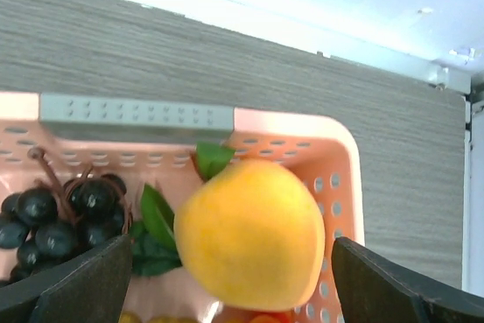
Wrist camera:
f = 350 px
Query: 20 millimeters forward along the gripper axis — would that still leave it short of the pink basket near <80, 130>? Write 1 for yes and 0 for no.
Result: 1
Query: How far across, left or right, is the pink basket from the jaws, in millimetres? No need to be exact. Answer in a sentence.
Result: It's 63 millimeters to the left.
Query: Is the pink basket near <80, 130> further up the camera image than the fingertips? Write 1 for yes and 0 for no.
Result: 1.
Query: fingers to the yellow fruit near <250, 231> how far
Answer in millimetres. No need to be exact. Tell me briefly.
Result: About 12 millimeters straight-line.
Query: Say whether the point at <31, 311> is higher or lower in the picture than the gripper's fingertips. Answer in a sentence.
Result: The point at <31, 311> is lower in the picture.
